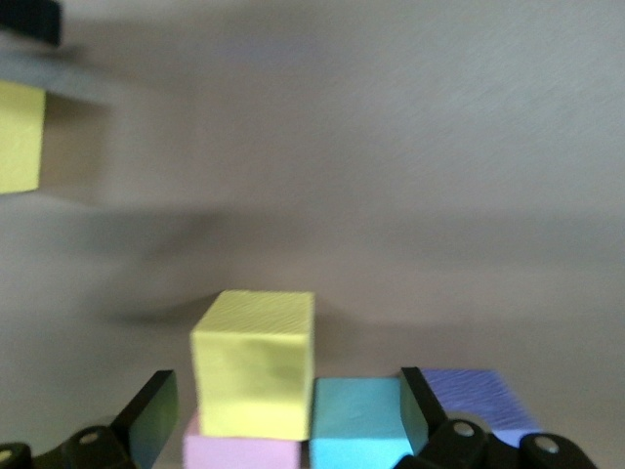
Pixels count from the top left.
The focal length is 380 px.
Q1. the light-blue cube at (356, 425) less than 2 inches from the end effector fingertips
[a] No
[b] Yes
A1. a

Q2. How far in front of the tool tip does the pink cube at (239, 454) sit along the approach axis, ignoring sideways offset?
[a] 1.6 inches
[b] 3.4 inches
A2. a

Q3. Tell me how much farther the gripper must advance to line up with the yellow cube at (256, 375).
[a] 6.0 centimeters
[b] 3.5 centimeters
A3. b

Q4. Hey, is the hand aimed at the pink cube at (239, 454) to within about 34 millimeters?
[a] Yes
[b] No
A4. b

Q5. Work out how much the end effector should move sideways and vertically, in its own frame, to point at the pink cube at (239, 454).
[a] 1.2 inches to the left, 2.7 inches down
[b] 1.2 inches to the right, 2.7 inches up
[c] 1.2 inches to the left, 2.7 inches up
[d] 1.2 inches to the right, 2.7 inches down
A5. a

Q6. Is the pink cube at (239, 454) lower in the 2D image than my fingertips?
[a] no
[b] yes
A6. b

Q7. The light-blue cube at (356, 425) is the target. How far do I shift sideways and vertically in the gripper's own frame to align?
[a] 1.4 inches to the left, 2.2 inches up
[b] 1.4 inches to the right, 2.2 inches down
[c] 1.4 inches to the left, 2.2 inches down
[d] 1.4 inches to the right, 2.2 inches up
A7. b

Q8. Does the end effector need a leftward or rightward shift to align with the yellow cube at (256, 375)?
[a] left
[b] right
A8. a

